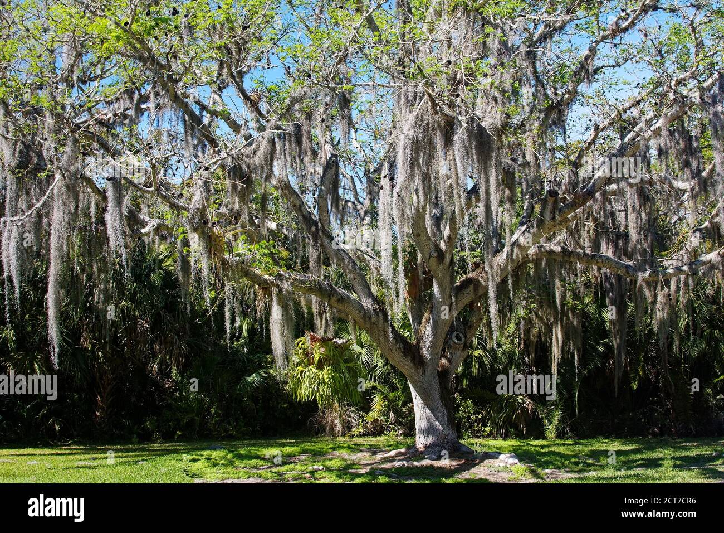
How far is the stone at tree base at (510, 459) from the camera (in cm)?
889.8
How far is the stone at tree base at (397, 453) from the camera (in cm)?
970.3
